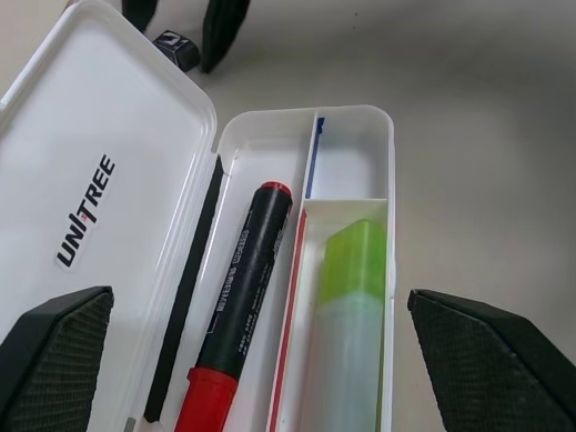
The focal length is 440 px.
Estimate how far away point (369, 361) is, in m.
0.136
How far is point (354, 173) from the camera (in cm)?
18.5
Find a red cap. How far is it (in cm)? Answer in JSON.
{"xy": [210, 393], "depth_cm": 14.1}
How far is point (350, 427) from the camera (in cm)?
12.7
